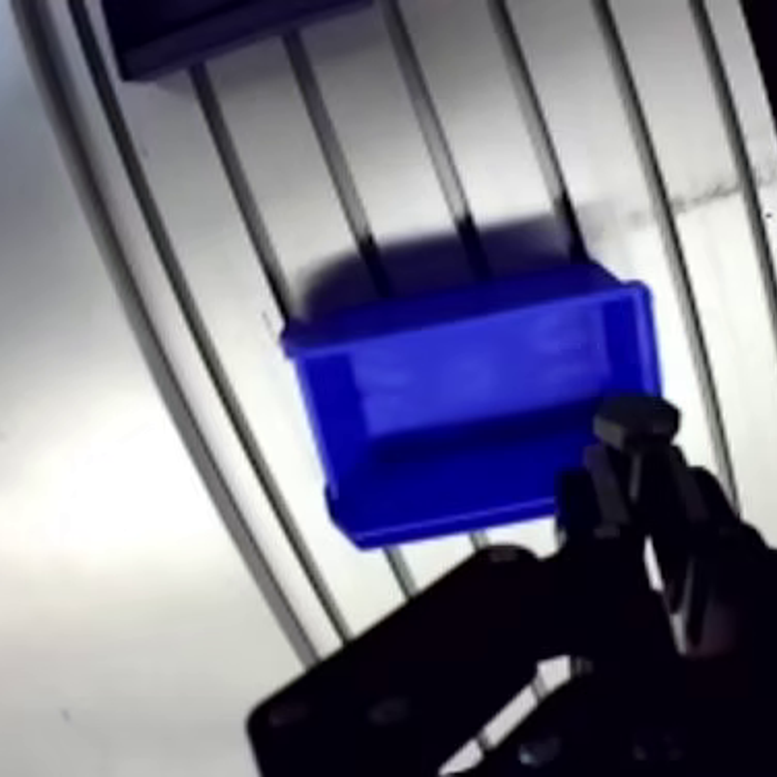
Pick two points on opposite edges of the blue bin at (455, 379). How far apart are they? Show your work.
Real size ≈ 16.8 cm
Opposite edges: (318, 436), (659, 372)
Apparent size = √((659 - 318)² + (436 - 372)²) = 347 px
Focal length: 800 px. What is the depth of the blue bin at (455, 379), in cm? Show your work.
Distance = focal length · real size / apparent size = 800 · 16.8 / 347 = 38.7 cm
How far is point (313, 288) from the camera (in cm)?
39.6
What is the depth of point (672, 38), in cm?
36.7
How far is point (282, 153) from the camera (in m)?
0.371
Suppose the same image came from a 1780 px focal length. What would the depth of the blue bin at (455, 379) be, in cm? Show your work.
Distance = focal length · real size / apparent size = 1780 · 16.8 / 347 = 86.2 cm
